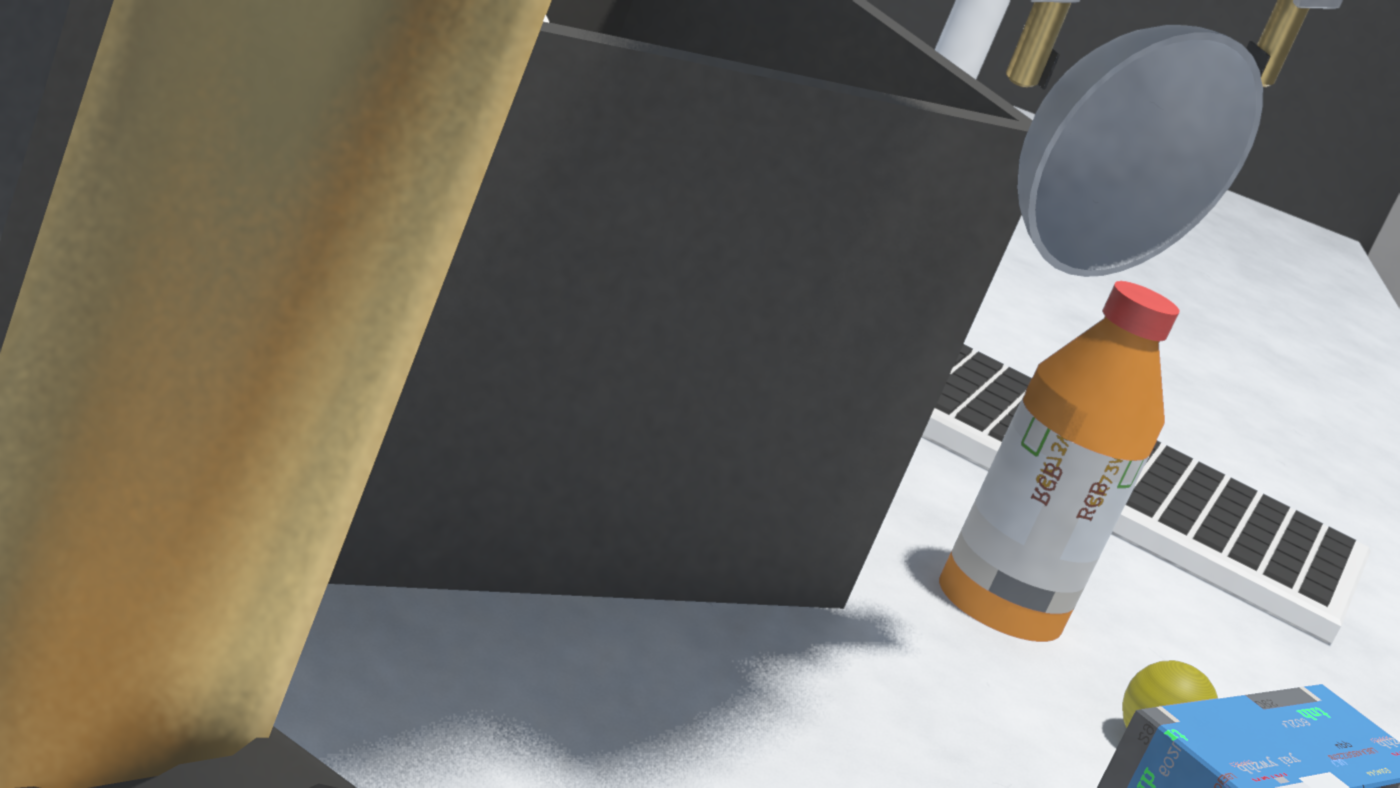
> Checking: how far is the point at (1230, 180) from the bottle at (1064, 472)? Roughly is fine. Reply in plain English.
From the point at (1230, 180) to the bottle at (1064, 472) it is 164 mm.
> Tell me the distance between the camera and the bottle at (1064, 472). Roughly is fine. Reply in plain English.
The camera's distance to the bottle at (1064, 472) comes out to 1072 mm.
> From where the camera sits, does the point at (25, 436) lie nearer than the bowl at (1137, 147)? Return a boolean.
true
> What distance separates the point at (1230, 180) from the camera? Roughly is fine. Reply in plain English.
From the viewpoint of this photo, the point at (1230, 180) is 966 mm away.
> Who is nearer to the camera, the point at (1382, 485) or the point at (909, 376)? Reply in plain English.
Between the point at (1382, 485) and the point at (909, 376), the lens is nearest to the point at (909, 376).
> What's the spatial distance between the bowl at (1137, 147) and the point at (671, 564)? Roughly is fine. Reply in plain English.
The segment joining the bowl at (1137, 147) and the point at (671, 564) has a length of 244 mm.
> Please report how much more distance separates the camera from the point at (590, 12) than from the point at (671, 564). Roughly is fine. Reply in plain English.
The point at (590, 12) is farther from the camera than the point at (671, 564) by 202 mm.
